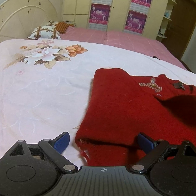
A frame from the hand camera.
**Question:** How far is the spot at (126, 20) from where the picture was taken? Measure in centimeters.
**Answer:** Roughly 190.4 cm from the viewpoint.

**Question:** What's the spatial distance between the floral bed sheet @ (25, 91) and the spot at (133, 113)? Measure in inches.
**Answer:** I get 7.7 in.

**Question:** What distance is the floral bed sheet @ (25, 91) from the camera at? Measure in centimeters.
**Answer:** The camera is 19.5 cm from the floral bed sheet @ (25, 91).

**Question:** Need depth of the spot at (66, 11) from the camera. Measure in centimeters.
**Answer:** Around 184.6 cm.

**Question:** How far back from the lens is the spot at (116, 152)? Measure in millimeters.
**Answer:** It's 127 mm away.

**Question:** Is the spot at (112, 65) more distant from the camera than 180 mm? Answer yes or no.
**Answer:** Yes

